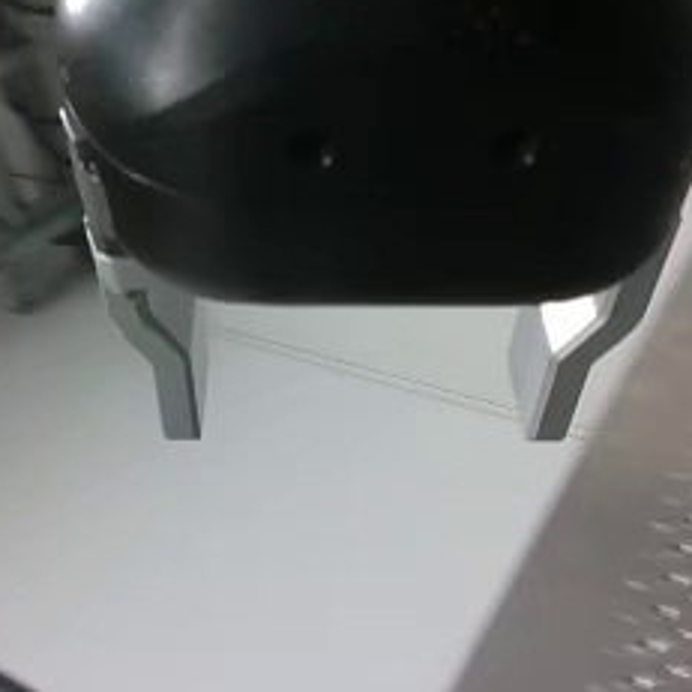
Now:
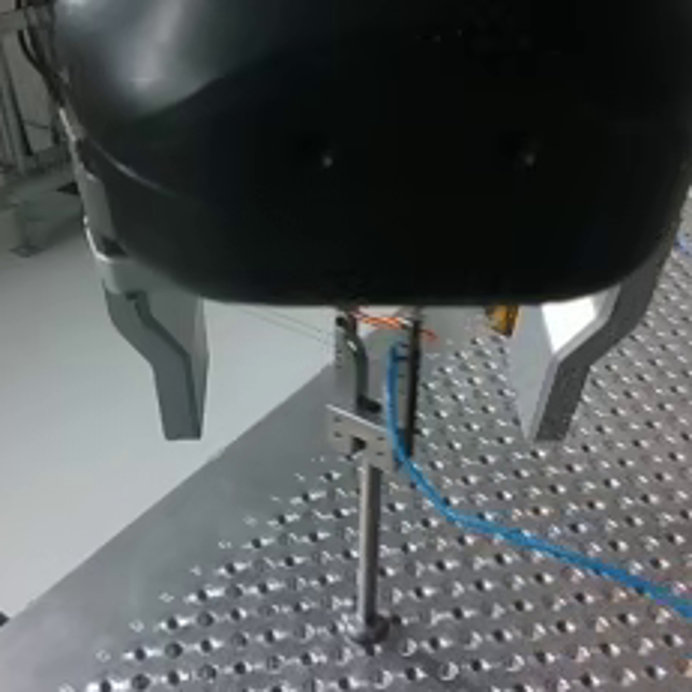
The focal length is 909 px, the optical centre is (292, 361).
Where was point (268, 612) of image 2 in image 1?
out of view
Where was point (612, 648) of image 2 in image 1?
out of view
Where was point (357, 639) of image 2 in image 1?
out of view
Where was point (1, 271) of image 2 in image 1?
[1, 332]
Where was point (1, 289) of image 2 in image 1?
[5, 351]
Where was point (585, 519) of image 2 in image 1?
out of view
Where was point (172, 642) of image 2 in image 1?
out of view
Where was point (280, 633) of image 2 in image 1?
out of view
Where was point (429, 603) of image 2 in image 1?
out of view
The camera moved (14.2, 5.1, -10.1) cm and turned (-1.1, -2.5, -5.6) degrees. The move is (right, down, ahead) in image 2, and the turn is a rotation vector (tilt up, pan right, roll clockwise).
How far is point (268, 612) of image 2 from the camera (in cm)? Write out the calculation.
In image 1: out of view, so can't triangulate
Depth by eye ≈ 41.7 cm
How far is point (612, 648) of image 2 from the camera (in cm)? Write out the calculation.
In image 1: out of view, so can't triangulate
Depth by eye ≈ 39.5 cm
